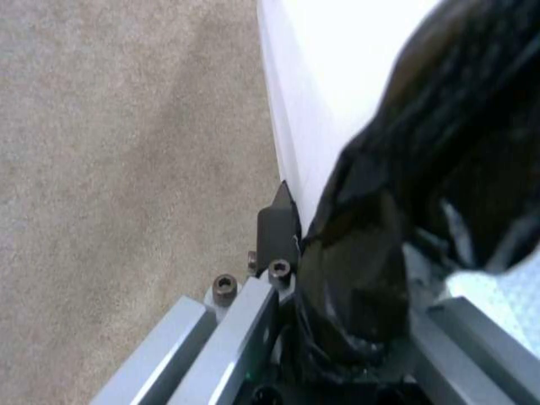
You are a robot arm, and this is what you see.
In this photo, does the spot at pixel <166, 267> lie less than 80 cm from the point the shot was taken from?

yes

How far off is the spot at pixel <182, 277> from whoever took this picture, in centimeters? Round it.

37 cm

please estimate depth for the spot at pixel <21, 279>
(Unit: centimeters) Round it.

31 cm

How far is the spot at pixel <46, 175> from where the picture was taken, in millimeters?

324 mm

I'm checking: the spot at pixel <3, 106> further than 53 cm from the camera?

no

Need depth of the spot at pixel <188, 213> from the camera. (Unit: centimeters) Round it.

38 cm

